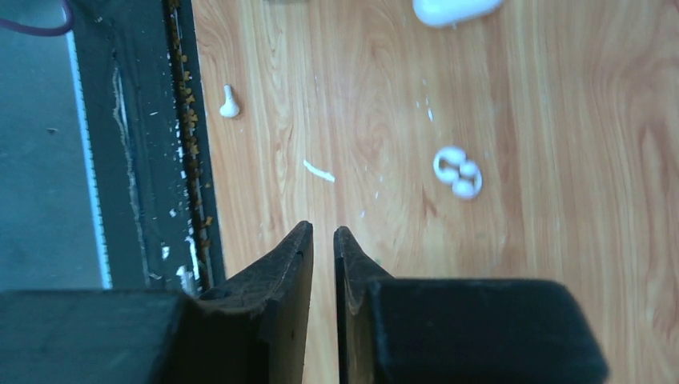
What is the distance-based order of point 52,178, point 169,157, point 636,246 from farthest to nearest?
point 52,178 → point 169,157 → point 636,246

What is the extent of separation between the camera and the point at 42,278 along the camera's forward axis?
0.417 metres

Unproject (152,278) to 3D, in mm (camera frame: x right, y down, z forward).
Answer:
(-199, 96, 370)

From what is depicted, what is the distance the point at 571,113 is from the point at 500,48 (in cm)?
7.2

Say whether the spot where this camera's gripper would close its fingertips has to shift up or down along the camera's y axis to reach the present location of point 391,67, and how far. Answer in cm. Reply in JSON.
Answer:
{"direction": "up", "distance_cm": 12.0}

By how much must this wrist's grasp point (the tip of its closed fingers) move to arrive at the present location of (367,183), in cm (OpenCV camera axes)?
(3.3, -2.4, 14.9)

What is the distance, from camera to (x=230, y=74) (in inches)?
12.90

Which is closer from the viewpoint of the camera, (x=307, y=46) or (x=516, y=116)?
(x=516, y=116)

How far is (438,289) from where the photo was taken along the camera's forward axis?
0.111 feet

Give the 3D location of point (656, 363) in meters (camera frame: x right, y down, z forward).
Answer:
(0.233, 0.126, 0.249)

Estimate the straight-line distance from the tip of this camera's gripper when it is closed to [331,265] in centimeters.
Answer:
17.2

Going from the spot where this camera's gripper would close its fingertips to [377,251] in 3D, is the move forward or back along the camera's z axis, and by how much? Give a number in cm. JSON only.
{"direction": "forward", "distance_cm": 15.2}

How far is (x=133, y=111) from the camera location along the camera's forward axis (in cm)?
36.1

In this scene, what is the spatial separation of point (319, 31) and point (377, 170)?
0.432 ft

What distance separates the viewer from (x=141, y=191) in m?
0.366

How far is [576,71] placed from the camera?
9.80 inches

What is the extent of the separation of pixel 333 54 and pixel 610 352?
0.321 m

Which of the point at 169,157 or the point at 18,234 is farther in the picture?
the point at 18,234

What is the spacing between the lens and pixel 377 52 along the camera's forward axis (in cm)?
28.8

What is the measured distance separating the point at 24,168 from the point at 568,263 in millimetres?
580

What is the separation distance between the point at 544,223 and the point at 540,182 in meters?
0.032

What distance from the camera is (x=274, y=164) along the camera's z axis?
322 mm

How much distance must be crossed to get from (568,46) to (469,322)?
29.3 centimetres

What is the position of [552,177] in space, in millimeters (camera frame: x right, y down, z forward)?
(164, -10, 258)

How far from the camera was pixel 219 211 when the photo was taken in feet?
1.127

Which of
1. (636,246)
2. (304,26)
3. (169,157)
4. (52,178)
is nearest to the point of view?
(636,246)
